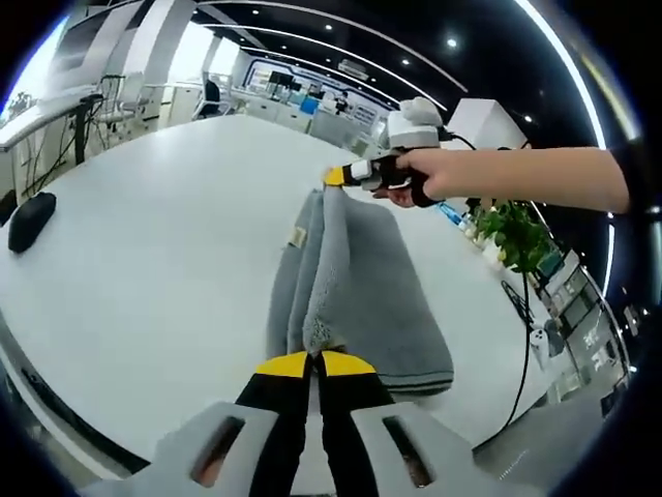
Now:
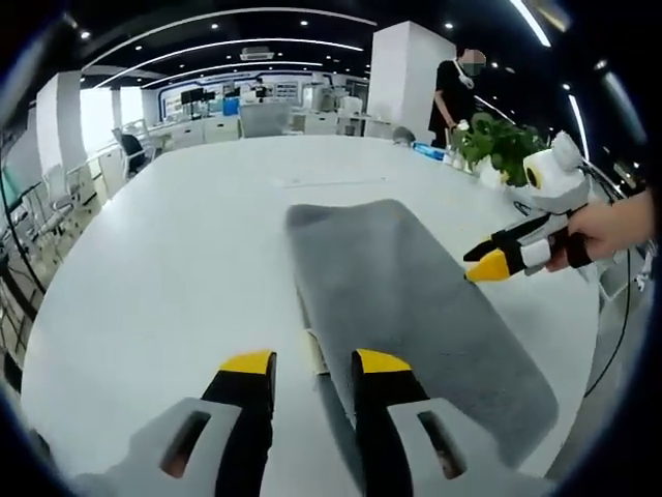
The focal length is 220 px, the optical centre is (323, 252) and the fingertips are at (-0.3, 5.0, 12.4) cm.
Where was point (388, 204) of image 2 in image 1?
[383, 210]
